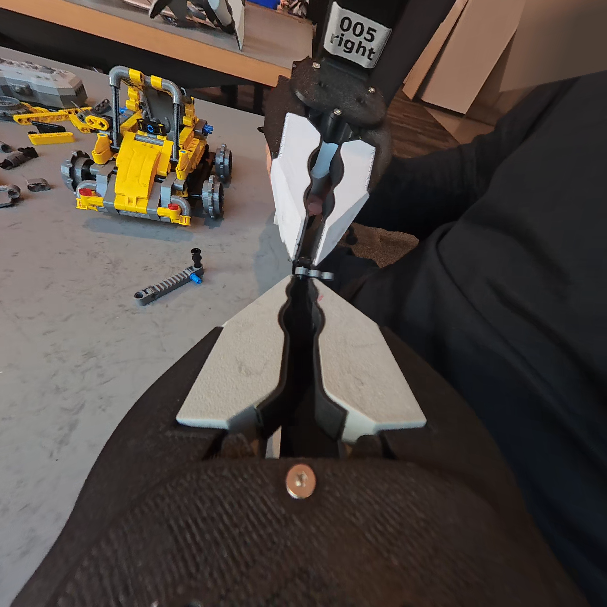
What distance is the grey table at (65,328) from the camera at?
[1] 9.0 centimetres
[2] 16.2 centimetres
2
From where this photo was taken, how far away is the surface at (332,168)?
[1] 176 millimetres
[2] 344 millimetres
1
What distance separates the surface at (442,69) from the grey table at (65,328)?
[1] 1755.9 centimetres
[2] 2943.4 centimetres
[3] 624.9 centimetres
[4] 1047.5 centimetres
3
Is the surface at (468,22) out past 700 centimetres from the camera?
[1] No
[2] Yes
1
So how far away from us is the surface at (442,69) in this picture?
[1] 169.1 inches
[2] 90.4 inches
1
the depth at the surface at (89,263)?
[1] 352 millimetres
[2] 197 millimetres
2
